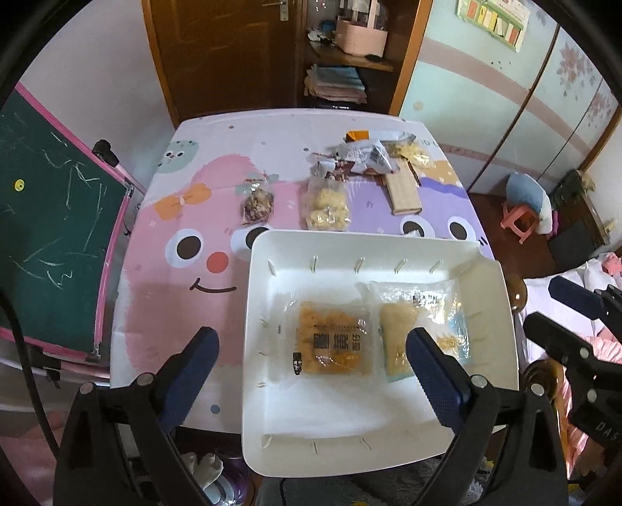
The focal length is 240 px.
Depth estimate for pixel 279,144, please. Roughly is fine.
44cm, roughly.
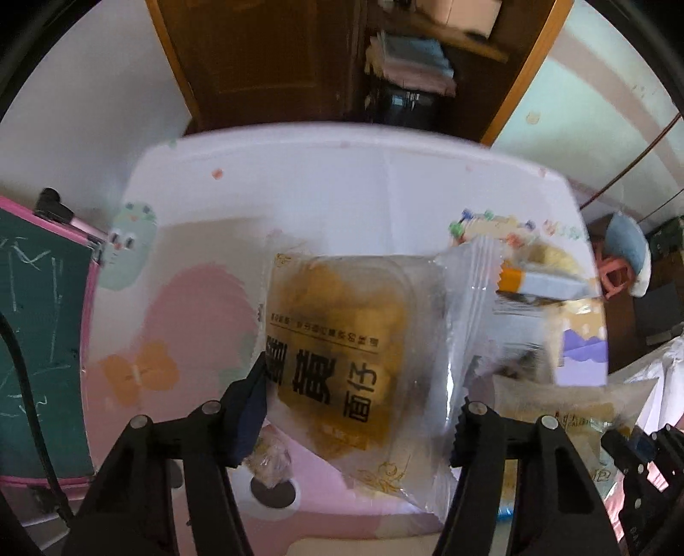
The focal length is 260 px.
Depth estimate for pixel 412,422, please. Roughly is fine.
7cm, roughly.
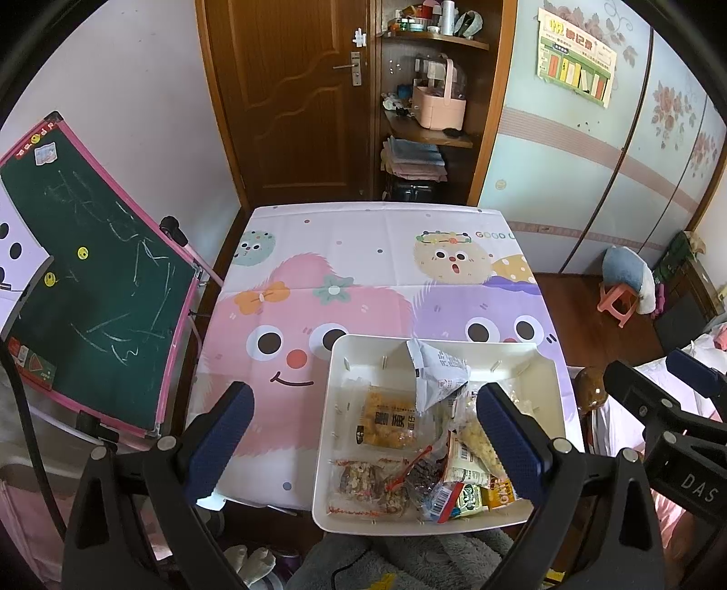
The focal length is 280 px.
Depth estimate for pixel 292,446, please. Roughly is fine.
35cm, roughly.
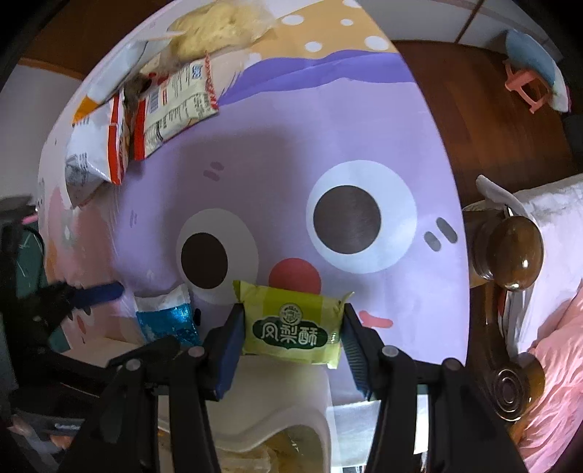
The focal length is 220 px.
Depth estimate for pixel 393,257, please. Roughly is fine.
12cm, roughly.
